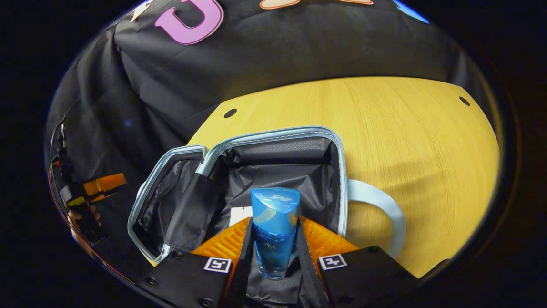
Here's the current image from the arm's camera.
When the spot at <278, 163> and the spot at <349, 100> are compared by camera distance, the farther is the spot at <349, 100>.
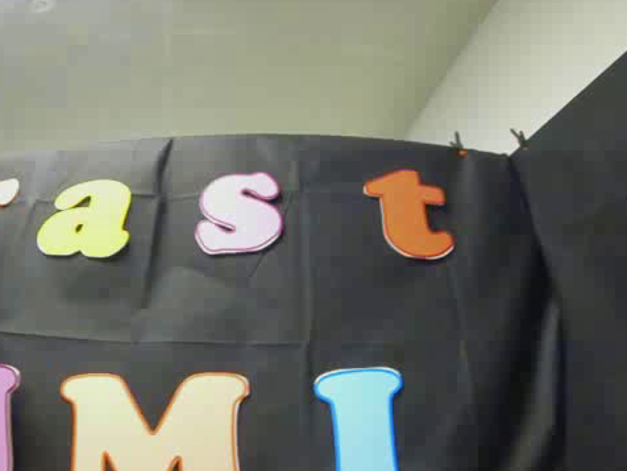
When the spot at <621, 231> and the spot at <586, 466> are compared by camera distance, the farther is the spot at <621, 231>.
